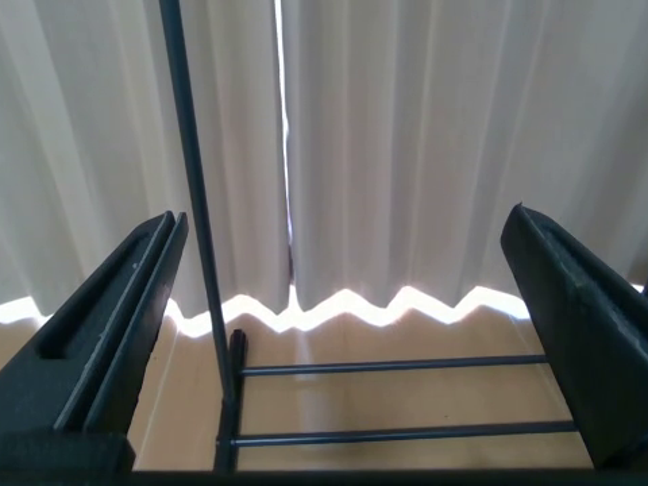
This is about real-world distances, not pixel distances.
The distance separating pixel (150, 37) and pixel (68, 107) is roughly 223mm.
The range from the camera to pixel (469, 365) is 980mm.
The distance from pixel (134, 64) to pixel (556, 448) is 1046mm.
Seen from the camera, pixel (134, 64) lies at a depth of 770mm.
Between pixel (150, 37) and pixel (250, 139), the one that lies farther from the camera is pixel (250, 139).
